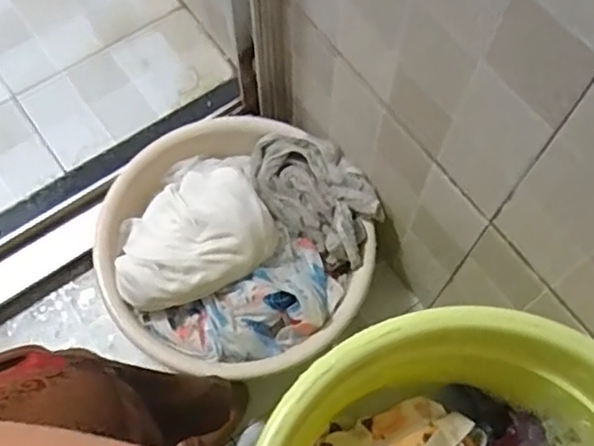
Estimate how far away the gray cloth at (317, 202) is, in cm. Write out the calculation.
Endpoints: (256, 144), (383, 219)
True span: about 17.6 cm
Span in the image = sqrt((383 - 256)^2 + (219 - 144)^2) = 147 px
Focal length: about 640 px
Depth = focal length * true span / span in the image = 640 * 17.6 / 147 = 76.6 cm
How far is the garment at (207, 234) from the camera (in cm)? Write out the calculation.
Endpoints: (115, 284), (273, 219)
True span: about 19.0 cm
Span in the image = sqrt((273 - 115)^2 + (284 - 219)^2) = 171 px
Depth = focal length * true span / span in the image = 640 * 19.0 / 171 = 71.1 cm
